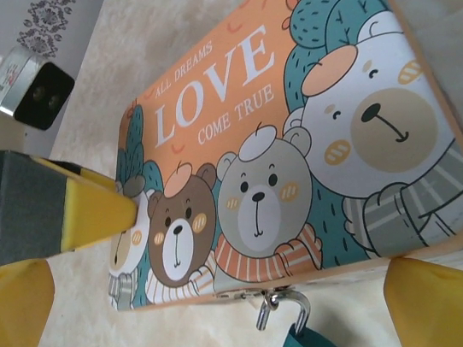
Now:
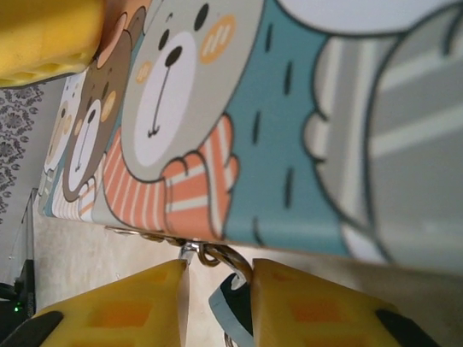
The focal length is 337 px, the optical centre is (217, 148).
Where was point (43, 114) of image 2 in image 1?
hidden
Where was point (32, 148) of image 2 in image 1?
out of view
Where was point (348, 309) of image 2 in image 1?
on the gripper
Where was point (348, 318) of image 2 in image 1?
on the gripper
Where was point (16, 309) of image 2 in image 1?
out of view
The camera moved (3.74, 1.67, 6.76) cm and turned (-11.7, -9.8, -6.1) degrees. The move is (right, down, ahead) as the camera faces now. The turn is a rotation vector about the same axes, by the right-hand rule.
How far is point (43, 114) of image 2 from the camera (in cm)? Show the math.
Same point in image 1: hidden, so can't triangulate
Estimated depth ≈ 64.0 cm
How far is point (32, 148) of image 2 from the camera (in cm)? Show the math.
Same point in image 1: out of view, so can't triangulate
Estimated depth ≈ 65.0 cm
